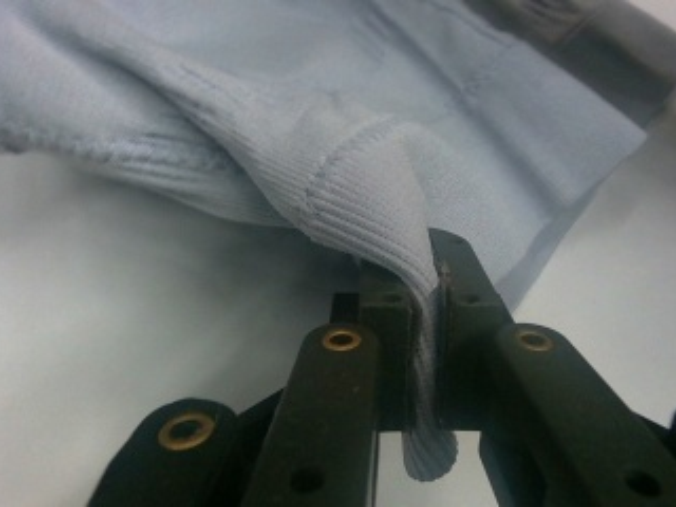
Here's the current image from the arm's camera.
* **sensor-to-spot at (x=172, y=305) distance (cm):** 15.3
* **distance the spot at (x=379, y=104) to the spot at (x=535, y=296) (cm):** 10.3
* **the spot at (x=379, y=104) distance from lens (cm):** 19.8
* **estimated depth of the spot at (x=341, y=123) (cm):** 10.2
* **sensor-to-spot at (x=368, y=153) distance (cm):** 9.8
